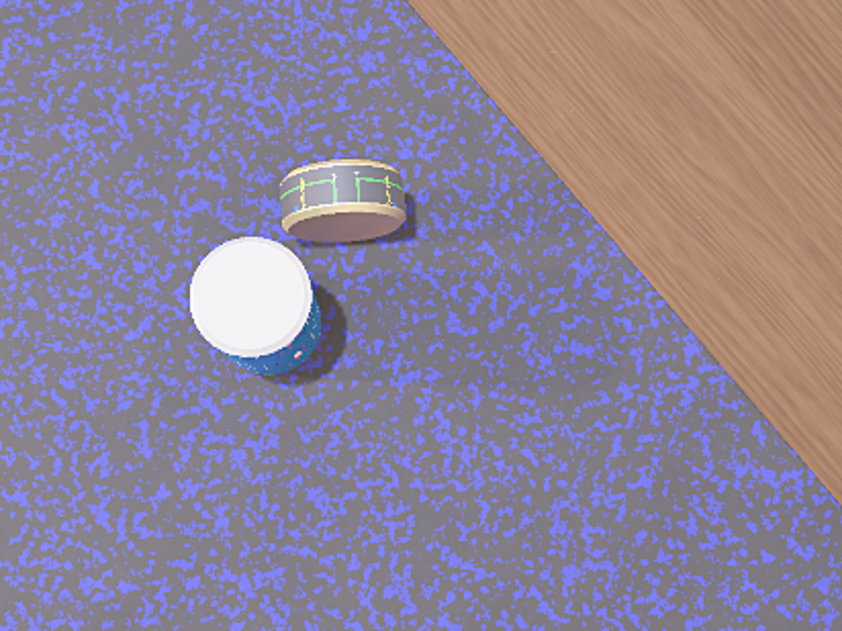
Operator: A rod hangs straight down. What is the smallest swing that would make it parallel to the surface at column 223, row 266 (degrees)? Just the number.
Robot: 89
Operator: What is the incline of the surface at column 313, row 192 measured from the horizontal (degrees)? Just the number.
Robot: 25
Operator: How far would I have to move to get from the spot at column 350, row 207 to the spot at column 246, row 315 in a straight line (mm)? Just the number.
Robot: 101
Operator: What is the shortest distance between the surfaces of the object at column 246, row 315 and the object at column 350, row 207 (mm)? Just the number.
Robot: 22
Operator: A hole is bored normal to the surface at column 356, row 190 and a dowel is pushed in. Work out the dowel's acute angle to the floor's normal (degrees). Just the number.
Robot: 14
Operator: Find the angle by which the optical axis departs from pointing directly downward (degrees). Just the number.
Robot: 10
